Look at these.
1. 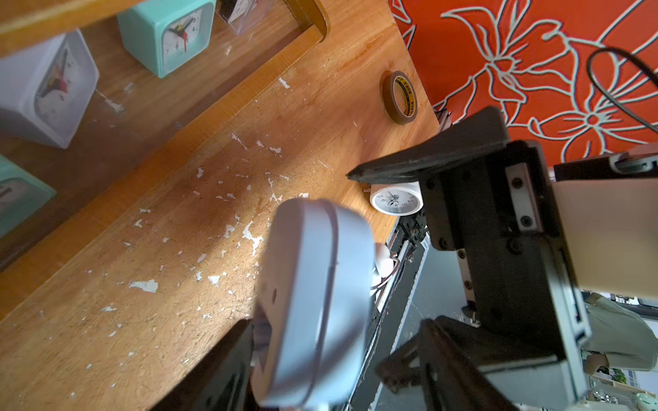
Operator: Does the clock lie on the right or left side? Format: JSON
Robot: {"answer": "left"}
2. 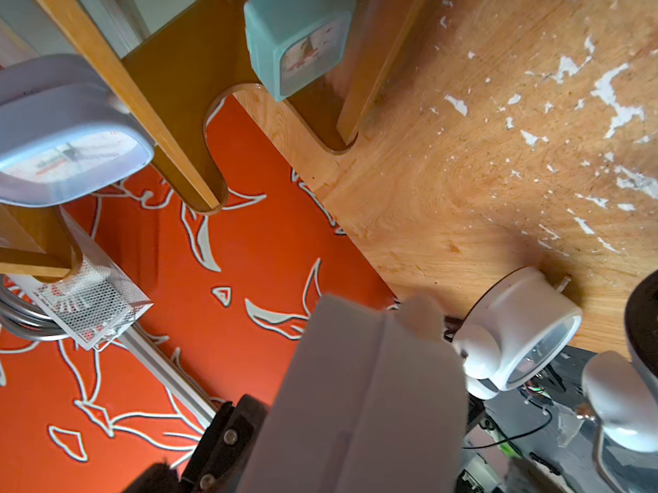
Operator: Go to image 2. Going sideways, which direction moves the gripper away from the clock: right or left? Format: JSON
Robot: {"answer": "right"}
